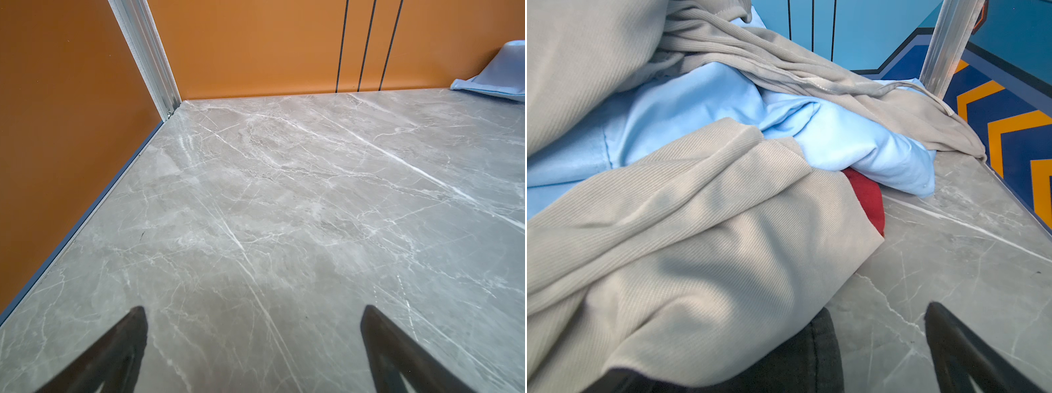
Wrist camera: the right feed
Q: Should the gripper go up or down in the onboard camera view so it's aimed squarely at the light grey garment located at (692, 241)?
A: up
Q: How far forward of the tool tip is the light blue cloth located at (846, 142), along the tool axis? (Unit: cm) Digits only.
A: 9.3
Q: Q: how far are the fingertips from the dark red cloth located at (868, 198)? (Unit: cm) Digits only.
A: 11.5
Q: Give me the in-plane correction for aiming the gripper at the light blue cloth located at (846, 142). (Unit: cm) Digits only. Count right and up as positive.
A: [2.6, 4.0]
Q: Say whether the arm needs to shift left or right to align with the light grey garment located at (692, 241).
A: left
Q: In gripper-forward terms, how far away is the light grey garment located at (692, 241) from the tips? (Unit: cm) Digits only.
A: 1.5
